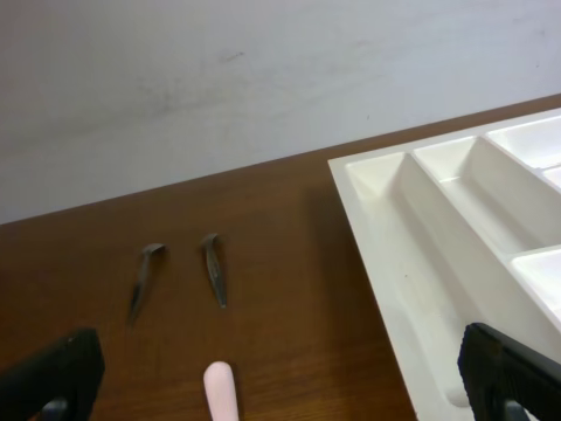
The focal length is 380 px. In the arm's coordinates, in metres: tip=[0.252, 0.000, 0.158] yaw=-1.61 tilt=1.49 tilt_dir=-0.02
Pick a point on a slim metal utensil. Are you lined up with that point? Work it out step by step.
Slim metal utensil: at (154, 247)
Where the gripper would land if lowered straight down: below the image
Gap right in the image ≈ -0.201 m
Gap up in the image ≈ 0.314 m
Image right, in the arm's axes = (cos(yaw), sin(yaw)) = (cos(-1.61), sin(-1.61)) = (-0.039, -0.999)
Image up, in the arm's axes = (-sin(yaw), cos(yaw)) = (0.999, -0.039)
Move = gap right × image right + gap up × image up = -0.201 × (-0.039, -0.999) + 0.314 × (0.999, -0.039) = (0.322, 0.189) m
Target = tip + move = (0.252, 0.000) + (0.322, 0.189) = (0.574, 0.189) m
Distance to move = √(0.322² + 0.189²) = 0.373 m
Lined up (within 0.02 m)? 0.373 ≥ 0.02, so no
